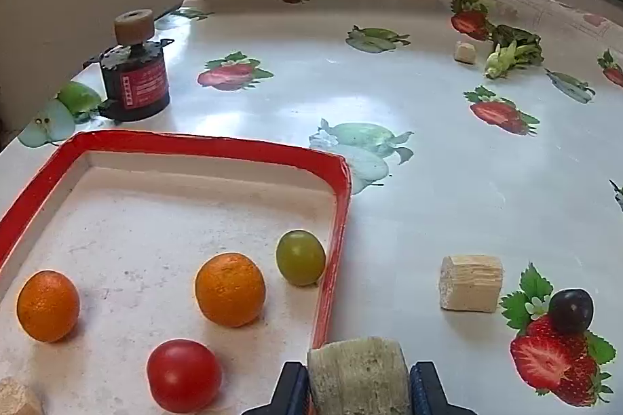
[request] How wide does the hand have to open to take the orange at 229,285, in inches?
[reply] 1.3
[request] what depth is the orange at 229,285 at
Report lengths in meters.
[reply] 0.182
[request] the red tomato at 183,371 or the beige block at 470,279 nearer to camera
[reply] red tomato
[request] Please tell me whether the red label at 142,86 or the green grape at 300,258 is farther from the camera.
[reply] red label
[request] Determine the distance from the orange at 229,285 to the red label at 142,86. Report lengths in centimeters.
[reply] 22.3
